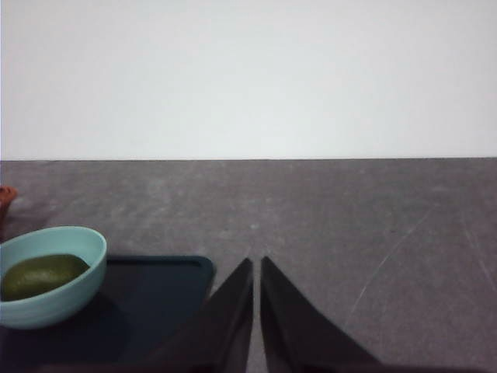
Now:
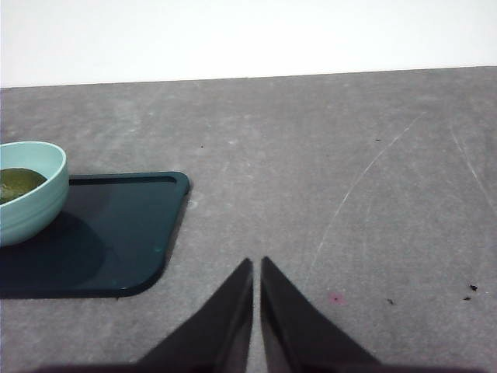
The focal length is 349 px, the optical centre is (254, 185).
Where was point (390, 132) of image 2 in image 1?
[404, 224]
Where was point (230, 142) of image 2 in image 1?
[252, 226]
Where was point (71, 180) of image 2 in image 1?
[106, 262]
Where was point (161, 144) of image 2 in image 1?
[188, 225]
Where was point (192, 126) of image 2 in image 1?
[217, 207]
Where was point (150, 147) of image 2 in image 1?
[178, 228]
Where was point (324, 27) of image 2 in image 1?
[341, 119]
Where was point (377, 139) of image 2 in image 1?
[391, 230]
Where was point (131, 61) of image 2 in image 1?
[165, 142]
